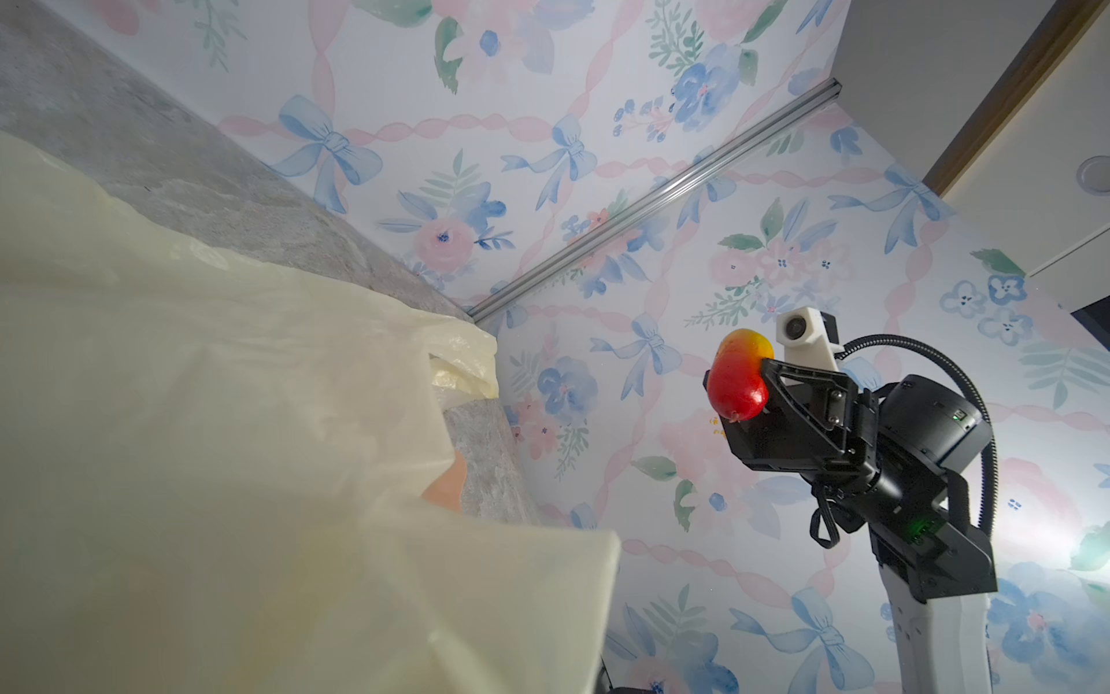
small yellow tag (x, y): not in this picture
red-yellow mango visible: yes
